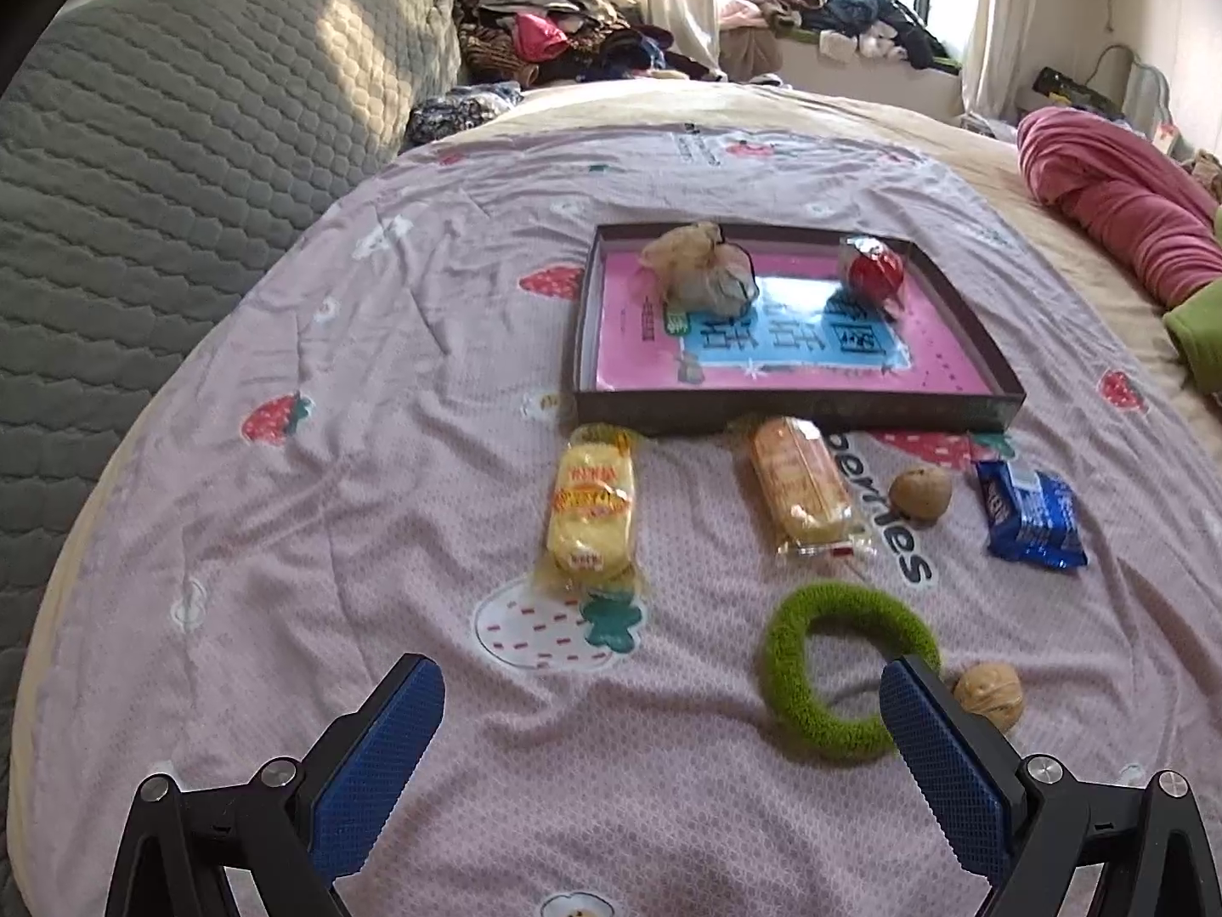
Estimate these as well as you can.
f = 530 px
**To put the yellow snack pack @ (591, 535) on the opposite side of the blue packet @ (1031, 509) in the camera's view, should it be moved right or left?**
Right

**If I put my fingers on the right side of the blue packet @ (1031, 509), from the camera's view, are they between the blue packet @ (1031, 509) and the yellow snack pack?**
No

